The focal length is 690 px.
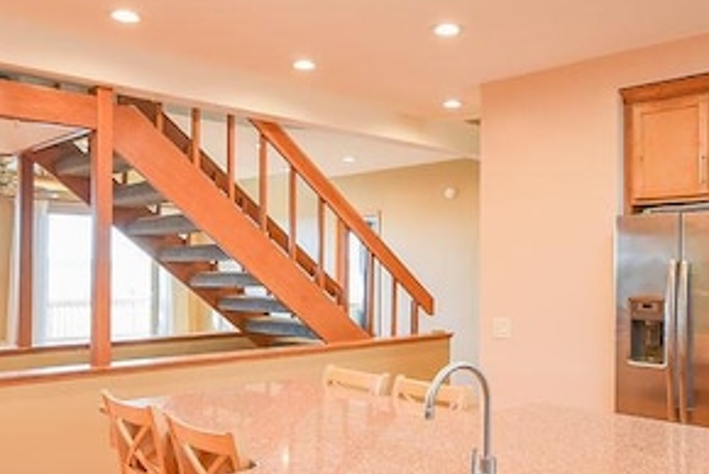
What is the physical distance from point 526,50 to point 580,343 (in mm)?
1645

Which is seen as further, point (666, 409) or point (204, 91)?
point (204, 91)

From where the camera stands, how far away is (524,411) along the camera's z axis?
2574 millimetres

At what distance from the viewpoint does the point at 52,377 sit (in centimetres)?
377

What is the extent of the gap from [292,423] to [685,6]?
2452 millimetres

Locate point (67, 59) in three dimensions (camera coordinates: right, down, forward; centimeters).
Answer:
(-151, -94, 384)

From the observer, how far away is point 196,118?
4.61 meters

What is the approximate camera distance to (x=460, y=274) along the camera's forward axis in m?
7.36

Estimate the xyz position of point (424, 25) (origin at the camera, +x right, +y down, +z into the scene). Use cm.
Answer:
(35, -103, 340)

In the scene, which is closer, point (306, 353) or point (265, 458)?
point (265, 458)

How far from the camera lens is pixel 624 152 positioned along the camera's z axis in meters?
3.69

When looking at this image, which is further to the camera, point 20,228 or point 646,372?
point 20,228

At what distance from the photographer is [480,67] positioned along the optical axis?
402cm

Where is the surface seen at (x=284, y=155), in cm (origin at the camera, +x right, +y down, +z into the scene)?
(-48, -58, 501)

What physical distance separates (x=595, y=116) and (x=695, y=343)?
1.37 meters

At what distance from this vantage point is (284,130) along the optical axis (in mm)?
5498

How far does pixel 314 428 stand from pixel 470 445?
1.89 feet

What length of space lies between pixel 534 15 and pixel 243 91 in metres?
2.08

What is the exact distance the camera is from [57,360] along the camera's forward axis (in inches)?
192

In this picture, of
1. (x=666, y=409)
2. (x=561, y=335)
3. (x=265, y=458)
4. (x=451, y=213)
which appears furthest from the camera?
(x=451, y=213)

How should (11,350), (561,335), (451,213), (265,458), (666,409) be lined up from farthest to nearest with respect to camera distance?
(451,213), (11,350), (561,335), (666,409), (265,458)

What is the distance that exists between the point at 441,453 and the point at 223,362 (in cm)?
270

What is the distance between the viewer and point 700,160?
11.1ft
